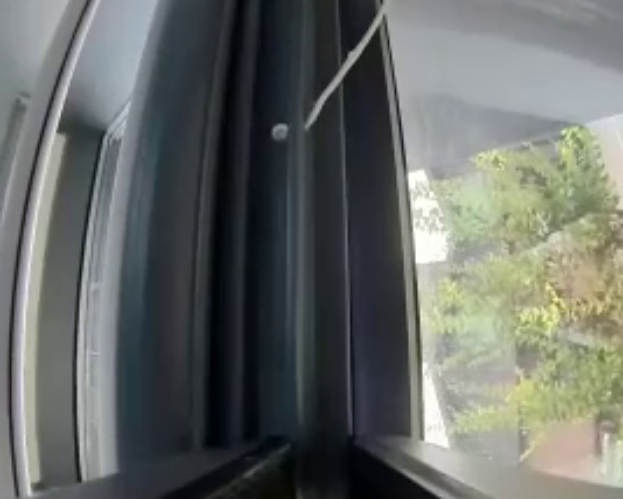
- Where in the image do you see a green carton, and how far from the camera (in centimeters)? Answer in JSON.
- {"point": null, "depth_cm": null}
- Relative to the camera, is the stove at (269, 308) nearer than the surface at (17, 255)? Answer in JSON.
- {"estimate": null}
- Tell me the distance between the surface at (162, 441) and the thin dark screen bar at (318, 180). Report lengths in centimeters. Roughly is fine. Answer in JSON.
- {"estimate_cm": 8}
